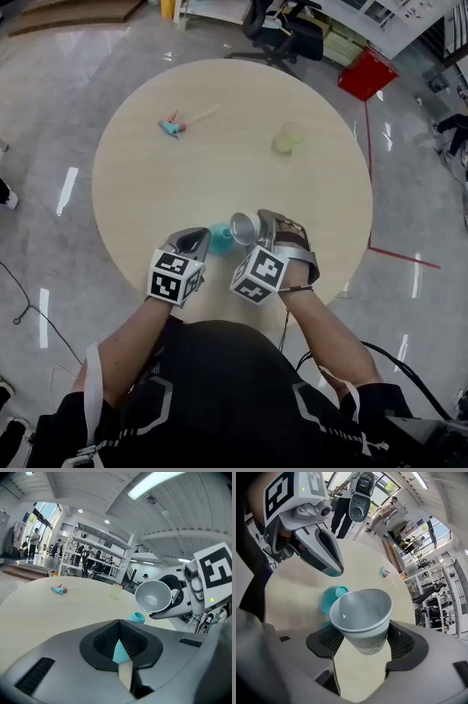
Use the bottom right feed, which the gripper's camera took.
Question: Depth of the cup at x=362, y=614 from the viewer (inches)? Answer in JSON.
Answer: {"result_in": 3.7}

Question: I'd like the distance from the camera to the point at x=316, y=595. Give it in inches. Answer in JSON.
Answer: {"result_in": 8.9}

Question: Taking depth into account, what's the distance between the cup at x=362, y=614 and the point at x=370, y=573 (inches)? Answer in JSON.
Answer: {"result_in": 12.3}

